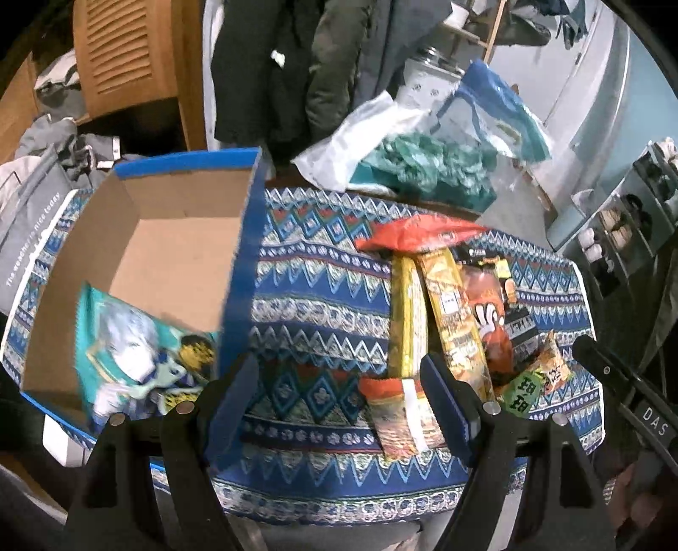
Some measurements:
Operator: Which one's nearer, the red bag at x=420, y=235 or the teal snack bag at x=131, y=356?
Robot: the teal snack bag
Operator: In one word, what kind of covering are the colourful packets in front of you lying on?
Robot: Cloth
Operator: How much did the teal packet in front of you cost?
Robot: I can't tell the price of the teal packet from a photo.
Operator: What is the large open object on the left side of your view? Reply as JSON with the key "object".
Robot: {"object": "cardboard box"}
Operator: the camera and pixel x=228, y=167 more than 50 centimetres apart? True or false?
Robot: false
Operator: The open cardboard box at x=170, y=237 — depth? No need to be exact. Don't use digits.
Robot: thirty centimetres
